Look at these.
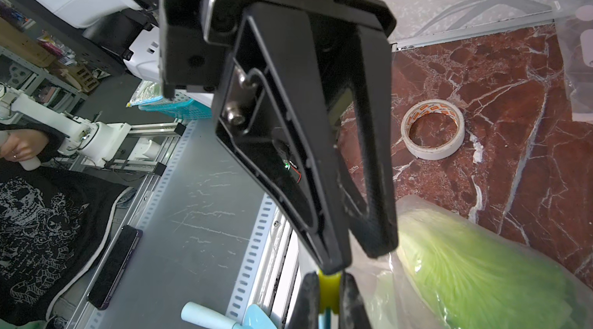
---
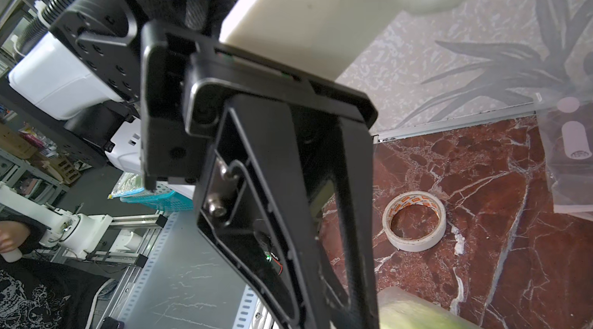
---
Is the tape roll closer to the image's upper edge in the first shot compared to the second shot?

Yes

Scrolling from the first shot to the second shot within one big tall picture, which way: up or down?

Up

